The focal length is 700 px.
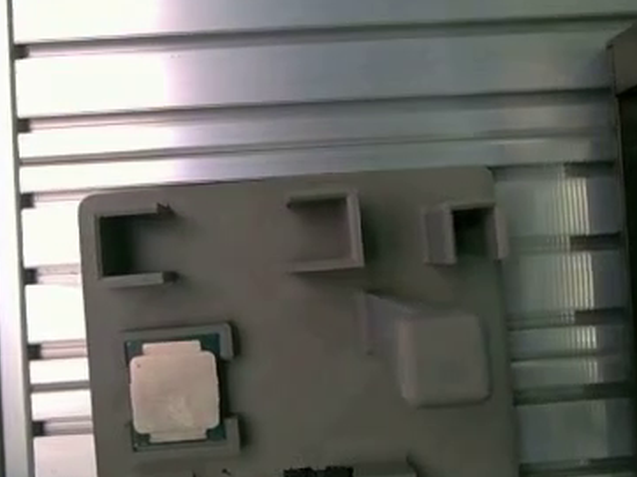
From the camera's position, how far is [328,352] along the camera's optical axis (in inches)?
14.31

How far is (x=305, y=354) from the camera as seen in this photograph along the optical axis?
36.3cm

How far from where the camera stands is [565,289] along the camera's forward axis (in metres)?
0.38

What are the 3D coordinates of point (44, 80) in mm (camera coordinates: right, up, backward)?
(-145, 84, -360)

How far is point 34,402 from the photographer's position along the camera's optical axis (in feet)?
1.17

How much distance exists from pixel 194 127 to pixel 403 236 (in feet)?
0.41

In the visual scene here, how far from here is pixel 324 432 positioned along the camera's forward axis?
1.192 feet

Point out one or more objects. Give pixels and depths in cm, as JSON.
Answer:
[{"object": "bench", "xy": [243, 23], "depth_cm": 36.8}, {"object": "upright posts", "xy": [437, 234], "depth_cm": 34.3}, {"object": "cpu", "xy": [175, 389], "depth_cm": 34.2}, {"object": "grey tray", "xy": [294, 303], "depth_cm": 36.2}]

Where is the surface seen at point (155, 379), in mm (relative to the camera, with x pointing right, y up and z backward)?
(-80, -69, -341)

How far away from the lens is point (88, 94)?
1.185 feet

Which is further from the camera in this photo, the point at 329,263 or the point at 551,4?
the point at 551,4

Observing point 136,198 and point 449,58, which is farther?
point 449,58

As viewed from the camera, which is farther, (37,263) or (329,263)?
(37,263)

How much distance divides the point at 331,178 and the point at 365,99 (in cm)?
4.6

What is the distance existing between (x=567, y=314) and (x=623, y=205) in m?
0.06

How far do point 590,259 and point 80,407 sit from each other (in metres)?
0.28

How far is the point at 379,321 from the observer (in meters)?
0.32

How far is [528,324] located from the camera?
0.38 meters
